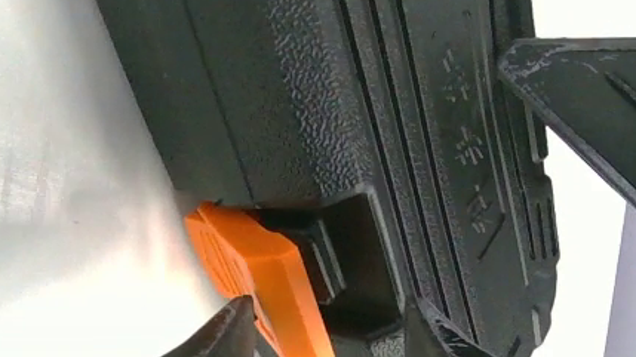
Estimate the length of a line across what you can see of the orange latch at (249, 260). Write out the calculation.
Actual span ≈ 6.3 cm
Edge pixels: (199, 206), (334, 351)
Apparent span = √((334 - 199)² + (351 - 206)²) = 198 px
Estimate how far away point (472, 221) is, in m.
0.232
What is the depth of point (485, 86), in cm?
23.4
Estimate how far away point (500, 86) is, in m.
0.245
